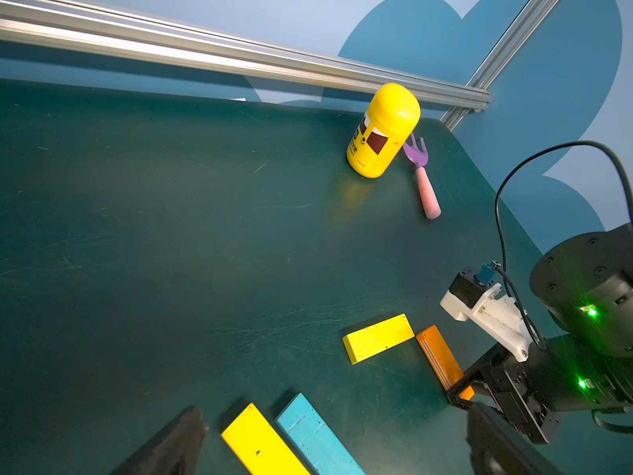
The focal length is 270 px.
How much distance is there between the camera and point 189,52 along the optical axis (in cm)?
31.9

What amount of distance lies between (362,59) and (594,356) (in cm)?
46.2

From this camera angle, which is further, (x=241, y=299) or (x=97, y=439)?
(x=241, y=299)

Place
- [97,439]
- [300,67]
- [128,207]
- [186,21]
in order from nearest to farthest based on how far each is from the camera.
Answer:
[97,439]
[128,207]
[186,21]
[300,67]

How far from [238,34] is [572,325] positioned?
1.449 ft

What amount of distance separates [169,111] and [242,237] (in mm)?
185

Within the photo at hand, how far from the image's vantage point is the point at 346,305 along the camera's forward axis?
300 millimetres

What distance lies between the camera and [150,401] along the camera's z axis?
8.13 inches

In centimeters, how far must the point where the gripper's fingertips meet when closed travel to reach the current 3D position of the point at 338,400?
18.2

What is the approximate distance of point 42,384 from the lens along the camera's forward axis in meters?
0.19

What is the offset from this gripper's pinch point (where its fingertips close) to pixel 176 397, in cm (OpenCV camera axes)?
(-11.7, 6.3, 12.0)

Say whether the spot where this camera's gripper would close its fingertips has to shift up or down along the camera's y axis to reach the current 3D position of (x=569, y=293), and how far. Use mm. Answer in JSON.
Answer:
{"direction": "up", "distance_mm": 20}

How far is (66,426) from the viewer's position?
18.6cm

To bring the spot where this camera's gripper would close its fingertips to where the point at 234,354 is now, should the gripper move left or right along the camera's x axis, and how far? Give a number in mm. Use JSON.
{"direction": "left", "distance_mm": 80}

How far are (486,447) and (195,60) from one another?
0.39 meters

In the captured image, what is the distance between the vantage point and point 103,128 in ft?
1.02

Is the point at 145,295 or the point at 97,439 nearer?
the point at 97,439

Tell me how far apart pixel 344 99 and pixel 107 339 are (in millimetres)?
458

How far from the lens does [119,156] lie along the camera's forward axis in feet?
0.98

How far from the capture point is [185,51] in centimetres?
31.7

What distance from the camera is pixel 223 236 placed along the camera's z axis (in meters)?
0.29

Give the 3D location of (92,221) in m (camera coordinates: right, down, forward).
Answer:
(-0.201, -0.013, 0.258)

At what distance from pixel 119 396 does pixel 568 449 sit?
1.664 feet

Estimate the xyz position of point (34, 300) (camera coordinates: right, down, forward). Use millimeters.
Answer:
(-213, 45, 216)

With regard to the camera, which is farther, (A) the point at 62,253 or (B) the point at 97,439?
(A) the point at 62,253

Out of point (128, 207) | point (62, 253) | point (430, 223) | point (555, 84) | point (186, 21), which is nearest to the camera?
point (62, 253)

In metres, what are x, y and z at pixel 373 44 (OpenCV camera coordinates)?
(0.093, -0.287, 0.434)
